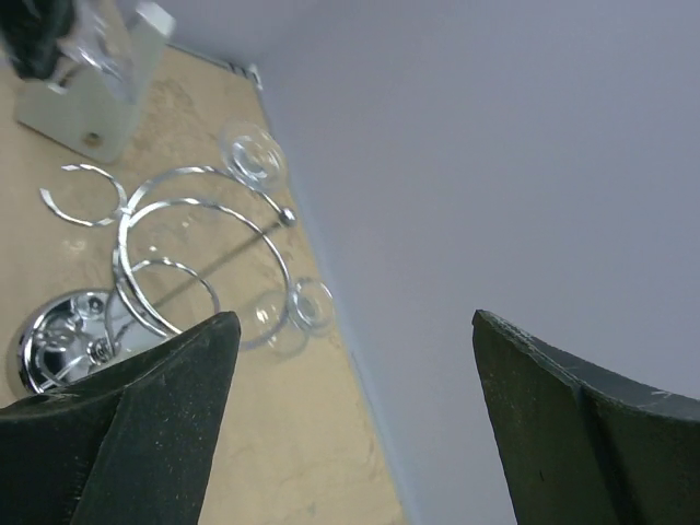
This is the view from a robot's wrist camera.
Q: How far is point 442,381 to point 403,273 in inches?
A: approx. 7.4 inches
Q: Camera-to-point 504,451 range in inches?
A: approx. 4.5 inches
Q: What distance is point 560,256 from the camera at in inches?
A: approx. 23.1 inches
Q: Which is at a greater distance from the camera, point 67,489 or point 442,381?
A: point 442,381
Q: Compute the depth of point 403,273 in camera coordinates. Use inches.
A: approx. 28.8 inches
Q: Is point 36,494 nearer to the point the photo was taken from than point 468,277? Answer yes or no.
A: yes
Q: Based on this photo, what's the distance between point 468,277 and point 504,451 in inches?
A: approx. 22.3 inches
Q: Estimate the real-world distance between point 36,494 and point 67,489. Use inches.
A: approx. 0.2 inches
